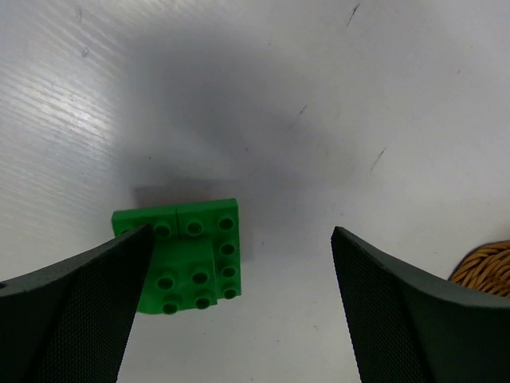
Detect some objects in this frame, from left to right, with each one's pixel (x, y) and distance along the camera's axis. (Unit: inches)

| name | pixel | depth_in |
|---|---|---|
| green toy brick | [195, 263] | 5.9 |
| brown wicker basket | [486, 269] | 9.8 |

